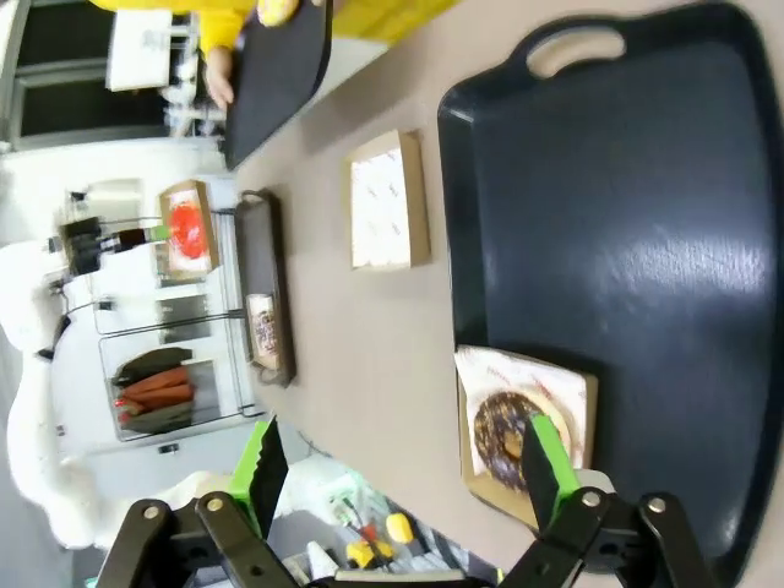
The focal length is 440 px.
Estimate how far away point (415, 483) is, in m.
0.55
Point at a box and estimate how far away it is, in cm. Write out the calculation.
Position in the image: (385, 180)
Endpoints: (380, 136), (391, 269)
Apparent size = sqrt((391 - 380)^2 + (269 - 136)^2) = 133 px
Physical size: about 15.1 cm
Distance = focal length * physical size / apparent size = 440 * 15.1 / 133 = 50.0 cm
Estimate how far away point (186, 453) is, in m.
3.85
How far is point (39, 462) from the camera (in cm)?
54.3
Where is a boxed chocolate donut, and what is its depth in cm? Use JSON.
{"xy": [505, 386], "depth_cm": 35.7}
